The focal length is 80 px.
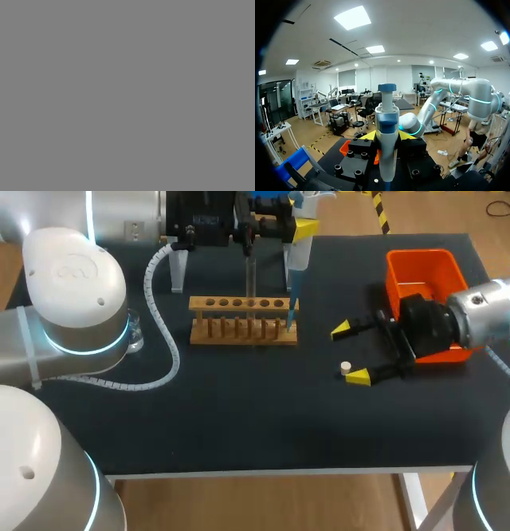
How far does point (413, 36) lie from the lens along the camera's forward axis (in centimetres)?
175.8

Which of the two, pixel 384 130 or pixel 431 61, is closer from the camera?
pixel 384 130

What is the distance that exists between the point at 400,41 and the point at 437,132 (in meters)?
2.88

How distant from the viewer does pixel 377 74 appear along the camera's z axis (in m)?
5.04

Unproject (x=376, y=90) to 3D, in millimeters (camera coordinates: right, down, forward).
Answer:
(-629, -583, 5205)

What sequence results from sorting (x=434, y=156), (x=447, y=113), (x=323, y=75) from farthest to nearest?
(x=323, y=75), (x=447, y=113), (x=434, y=156)

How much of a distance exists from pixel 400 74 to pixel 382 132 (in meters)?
5.26

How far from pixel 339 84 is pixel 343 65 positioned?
2094 millimetres

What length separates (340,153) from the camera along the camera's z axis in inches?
20.42

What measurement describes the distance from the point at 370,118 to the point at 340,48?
2.79 m

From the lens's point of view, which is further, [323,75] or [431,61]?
[323,75]

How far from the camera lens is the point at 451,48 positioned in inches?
76.47

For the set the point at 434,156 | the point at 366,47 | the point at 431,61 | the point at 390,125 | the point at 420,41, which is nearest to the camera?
the point at 390,125

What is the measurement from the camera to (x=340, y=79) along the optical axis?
5332mm

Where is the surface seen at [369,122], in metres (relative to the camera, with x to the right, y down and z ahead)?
(-0.593, 0.796, 2.784)

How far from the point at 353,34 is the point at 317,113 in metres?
4.33

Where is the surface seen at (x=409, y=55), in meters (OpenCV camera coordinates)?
(1.000, -1.929, 3.254)

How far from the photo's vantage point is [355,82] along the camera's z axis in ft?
17.37

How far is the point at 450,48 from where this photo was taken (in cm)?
198.9

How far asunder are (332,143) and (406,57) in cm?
417.1

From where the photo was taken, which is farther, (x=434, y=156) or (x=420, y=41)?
(x=420, y=41)

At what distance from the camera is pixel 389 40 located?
6.933ft

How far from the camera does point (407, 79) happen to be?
5048mm
